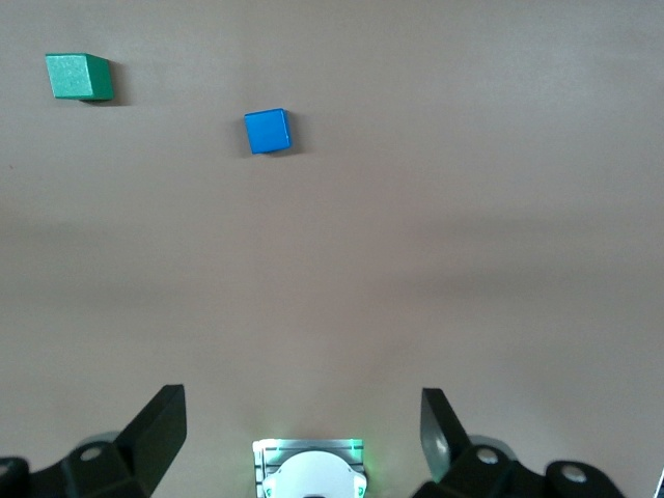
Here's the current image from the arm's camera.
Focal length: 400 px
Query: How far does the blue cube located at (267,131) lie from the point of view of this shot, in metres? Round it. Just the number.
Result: 0.51
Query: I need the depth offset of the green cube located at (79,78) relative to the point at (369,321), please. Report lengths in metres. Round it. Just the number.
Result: -0.16
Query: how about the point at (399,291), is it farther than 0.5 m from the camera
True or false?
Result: True.
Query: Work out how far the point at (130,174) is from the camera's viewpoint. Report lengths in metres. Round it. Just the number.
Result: 0.56
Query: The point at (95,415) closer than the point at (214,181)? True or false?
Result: False.
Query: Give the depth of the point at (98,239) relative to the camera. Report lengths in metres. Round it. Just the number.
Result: 0.59
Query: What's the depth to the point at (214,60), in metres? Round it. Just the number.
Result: 0.52
